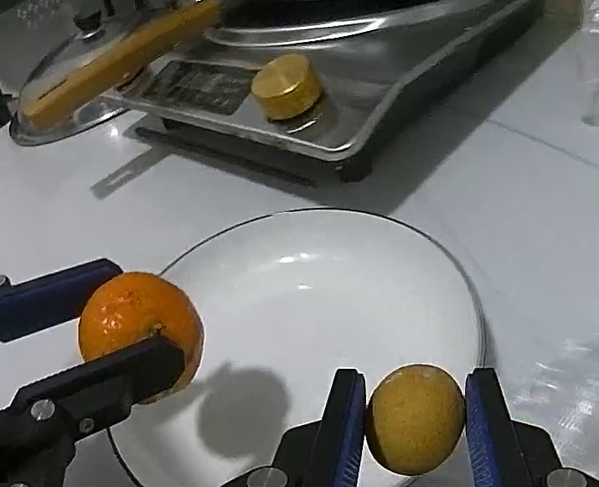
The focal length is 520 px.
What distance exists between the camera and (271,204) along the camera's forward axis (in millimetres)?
360

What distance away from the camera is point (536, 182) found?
0.311 meters

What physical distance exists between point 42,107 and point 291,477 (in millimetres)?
358

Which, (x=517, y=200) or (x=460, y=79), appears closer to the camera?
(x=517, y=200)

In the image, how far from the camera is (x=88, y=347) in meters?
0.159

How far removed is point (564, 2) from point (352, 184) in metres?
0.386

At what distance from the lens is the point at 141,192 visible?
16.55 inches

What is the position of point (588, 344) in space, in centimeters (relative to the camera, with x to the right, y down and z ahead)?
(13.3, 4.8, 20.9)

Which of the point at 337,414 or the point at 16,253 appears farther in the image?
the point at 16,253

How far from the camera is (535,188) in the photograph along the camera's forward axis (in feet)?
1.006

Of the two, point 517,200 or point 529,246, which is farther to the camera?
point 517,200

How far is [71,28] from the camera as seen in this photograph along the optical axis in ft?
3.500

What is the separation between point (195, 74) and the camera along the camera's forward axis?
38.7cm

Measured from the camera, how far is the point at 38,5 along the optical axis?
0.982 meters

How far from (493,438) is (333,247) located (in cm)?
19.6

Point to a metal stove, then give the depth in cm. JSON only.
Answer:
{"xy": [353, 117], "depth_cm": 28.1}

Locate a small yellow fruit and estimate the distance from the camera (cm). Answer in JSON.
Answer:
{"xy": [414, 428], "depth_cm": 10.6}

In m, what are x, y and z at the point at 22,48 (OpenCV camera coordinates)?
(-0.656, -0.429, 0.996)

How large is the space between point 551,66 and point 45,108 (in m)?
0.447
